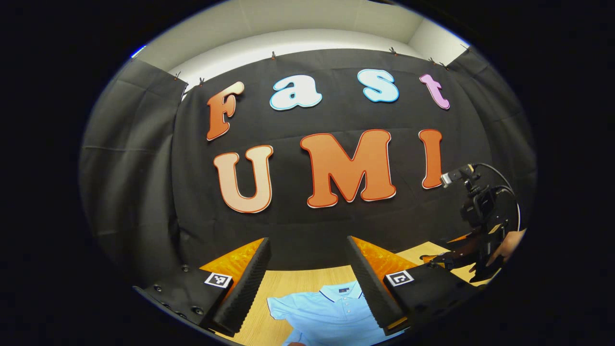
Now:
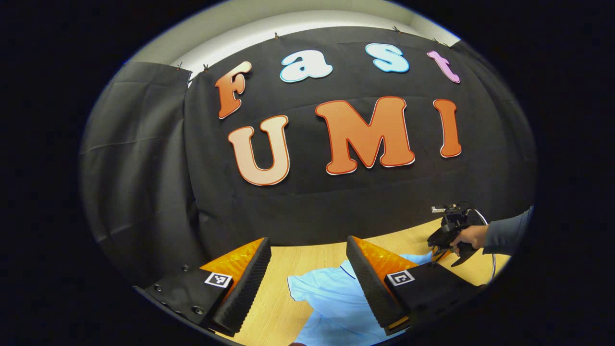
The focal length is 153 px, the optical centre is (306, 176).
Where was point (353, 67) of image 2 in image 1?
[343, 97]
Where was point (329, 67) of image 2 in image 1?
[319, 96]
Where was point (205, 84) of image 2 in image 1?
[198, 100]
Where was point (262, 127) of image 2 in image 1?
[247, 155]
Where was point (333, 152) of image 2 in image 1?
[315, 186]
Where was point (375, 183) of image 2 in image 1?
[355, 216]
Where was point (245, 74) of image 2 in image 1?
[237, 95]
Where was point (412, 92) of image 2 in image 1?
[398, 123]
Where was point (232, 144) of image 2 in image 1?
[217, 168]
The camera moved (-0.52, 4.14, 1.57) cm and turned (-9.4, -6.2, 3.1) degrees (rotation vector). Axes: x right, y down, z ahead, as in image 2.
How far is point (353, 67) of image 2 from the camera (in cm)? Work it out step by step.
In image 1: (343, 97)
Lens distortion: too large to triangulate
Estimated depth ≈ 47.2 cm
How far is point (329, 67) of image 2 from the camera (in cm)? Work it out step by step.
In image 1: (319, 96)
Lens distortion: too large to triangulate
Estimated depth ≈ 49.2 cm
